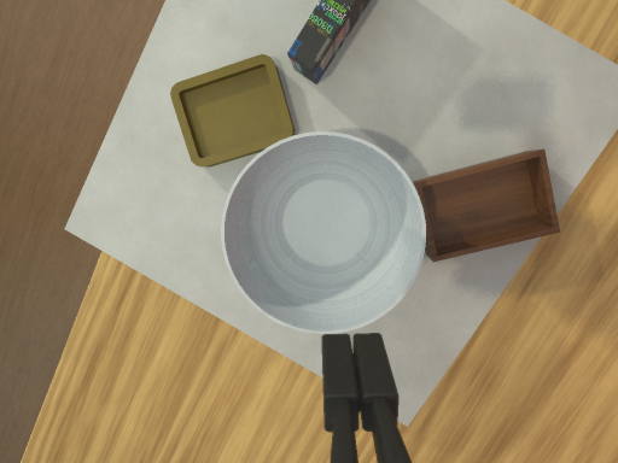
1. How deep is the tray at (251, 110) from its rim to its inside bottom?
0.8 centimeters.
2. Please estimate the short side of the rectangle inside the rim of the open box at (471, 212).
5.4 centimeters.
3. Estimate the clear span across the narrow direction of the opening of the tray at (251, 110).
5.5 centimeters.
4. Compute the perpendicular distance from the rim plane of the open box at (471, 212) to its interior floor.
2.1 centimeters.
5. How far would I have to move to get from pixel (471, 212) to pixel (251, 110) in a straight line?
19.5 centimeters.
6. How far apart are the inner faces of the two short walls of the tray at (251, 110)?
7.3 centimeters.
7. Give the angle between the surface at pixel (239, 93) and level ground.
0 deg.
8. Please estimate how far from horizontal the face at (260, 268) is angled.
67 deg.
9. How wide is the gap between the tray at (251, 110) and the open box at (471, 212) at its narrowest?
10.1 centimeters.
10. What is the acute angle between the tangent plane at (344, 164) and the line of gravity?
36 deg.
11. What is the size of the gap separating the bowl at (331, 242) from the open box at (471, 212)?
1.5 centimeters.
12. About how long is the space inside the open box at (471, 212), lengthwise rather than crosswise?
8.6 centimeters.
